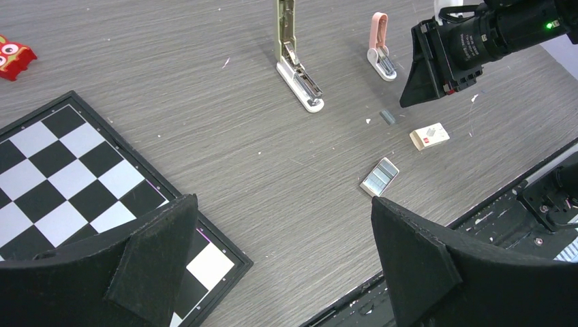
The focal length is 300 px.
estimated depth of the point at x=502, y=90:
55.7 cm
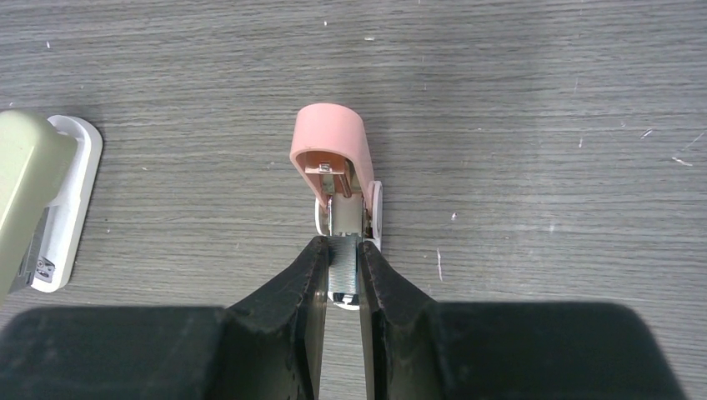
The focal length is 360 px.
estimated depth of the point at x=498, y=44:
15.5 cm
